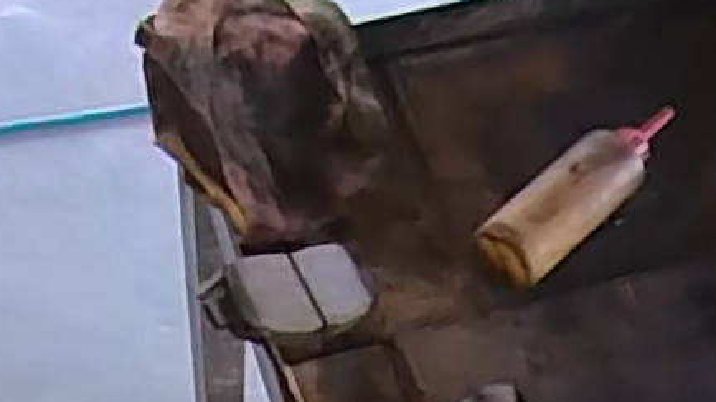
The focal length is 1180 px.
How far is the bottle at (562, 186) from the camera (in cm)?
68.1
